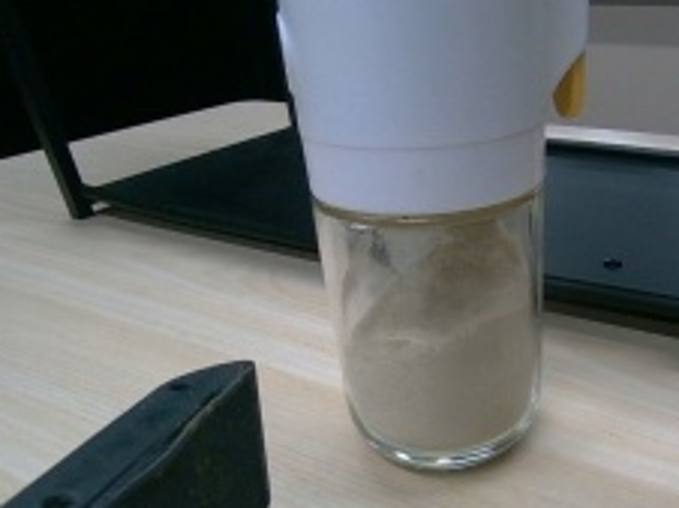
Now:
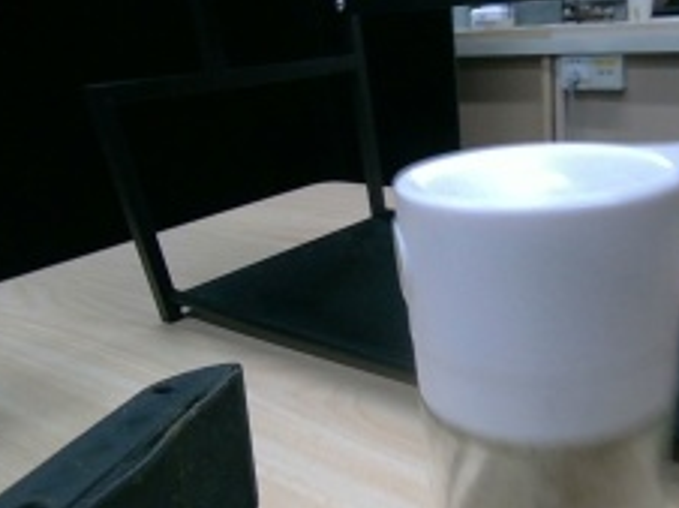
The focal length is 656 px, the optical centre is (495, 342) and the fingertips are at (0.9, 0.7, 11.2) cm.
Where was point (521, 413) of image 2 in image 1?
[399, 186]
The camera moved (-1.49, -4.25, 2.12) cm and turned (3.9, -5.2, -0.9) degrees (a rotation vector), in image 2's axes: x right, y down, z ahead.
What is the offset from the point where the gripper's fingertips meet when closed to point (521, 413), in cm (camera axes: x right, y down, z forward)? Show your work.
In image 1: (399, 186)
Lens distortion: small
Without the rotation = (399, 186) rotated by (-3.9, 5.2, 0.9) degrees = (462, 233)
Disparity in y = 233 - 413 = -180 px
Pixels from centre = 233 - 342 = -109 px
Depth = (focal length × move down - pixels from centre × move ahead) / disparity = (656 × (-4.25) - (-109) × 2.12) / (-180) = (-2788 - (-231.08)) / (-180) = -2556.92 / (-180) = 14.2 cm
Right of the camera = (x - centre x) × depth / focal length = (521 - 495) × 14.2 / 656 = 0.6 cm
Down from the camera = (y - centre y) × depth / focal length = (413 - 342) × 14.2 / 656 = 1.5 cm
From the fingertips = (right, down, depth) - fingertips = (0.6, 1.5, 14.2) - (0.9, 0.7, 11.2) = (-0.3, 0.8, 3.0) cm
Is that point where the fingertips would close? no
